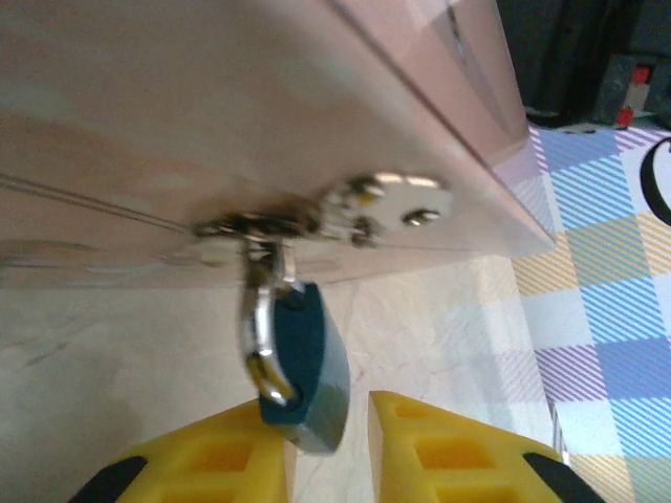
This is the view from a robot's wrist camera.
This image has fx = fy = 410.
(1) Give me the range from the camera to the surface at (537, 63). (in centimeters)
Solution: 17.2
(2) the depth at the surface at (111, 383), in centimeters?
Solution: 9.1
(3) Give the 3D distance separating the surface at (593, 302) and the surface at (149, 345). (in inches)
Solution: 26.3
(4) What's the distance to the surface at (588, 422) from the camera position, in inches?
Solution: 24.8
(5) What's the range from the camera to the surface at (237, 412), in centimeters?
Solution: 7.6
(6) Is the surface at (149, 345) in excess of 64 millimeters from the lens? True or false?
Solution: True
